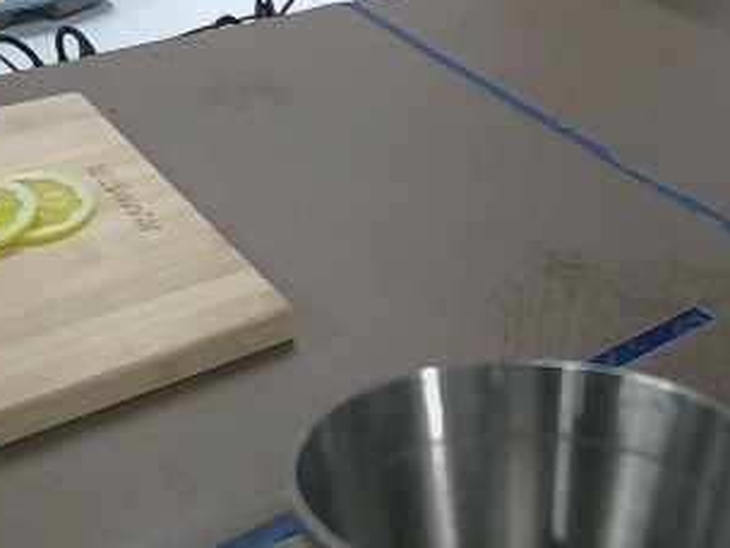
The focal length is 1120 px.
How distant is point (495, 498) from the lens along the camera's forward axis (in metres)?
0.14

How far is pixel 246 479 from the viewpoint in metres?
0.41

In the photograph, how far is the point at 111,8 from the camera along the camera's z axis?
103.7 centimetres

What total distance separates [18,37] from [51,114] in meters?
0.40

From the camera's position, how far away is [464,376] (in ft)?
0.44

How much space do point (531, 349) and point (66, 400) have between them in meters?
0.19

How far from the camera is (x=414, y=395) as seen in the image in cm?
13.2

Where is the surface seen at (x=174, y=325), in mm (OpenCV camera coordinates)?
(-77, 21, 459)

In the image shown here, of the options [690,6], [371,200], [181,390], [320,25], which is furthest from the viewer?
[690,6]

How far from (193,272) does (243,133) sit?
6.50 inches

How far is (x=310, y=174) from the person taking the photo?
23.58 inches

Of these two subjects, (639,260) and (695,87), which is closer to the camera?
(639,260)

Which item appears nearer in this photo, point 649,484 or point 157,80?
point 649,484

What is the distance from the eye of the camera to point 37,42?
96.7 centimetres

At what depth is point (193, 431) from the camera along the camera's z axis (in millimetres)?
432

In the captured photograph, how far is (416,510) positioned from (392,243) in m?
0.41

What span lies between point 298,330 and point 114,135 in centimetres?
17.6

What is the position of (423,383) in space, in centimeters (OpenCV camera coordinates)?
(0.7, 1.3, 13.2)

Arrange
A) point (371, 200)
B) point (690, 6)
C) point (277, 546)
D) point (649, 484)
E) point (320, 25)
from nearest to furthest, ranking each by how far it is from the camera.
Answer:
point (649, 484) < point (277, 546) < point (371, 200) < point (320, 25) < point (690, 6)

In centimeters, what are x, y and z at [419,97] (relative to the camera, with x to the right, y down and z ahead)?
(3.3, -10.9, 68.2)

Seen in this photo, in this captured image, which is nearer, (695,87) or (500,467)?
(500,467)

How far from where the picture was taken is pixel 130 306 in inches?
18.45

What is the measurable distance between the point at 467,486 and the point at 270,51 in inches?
24.40
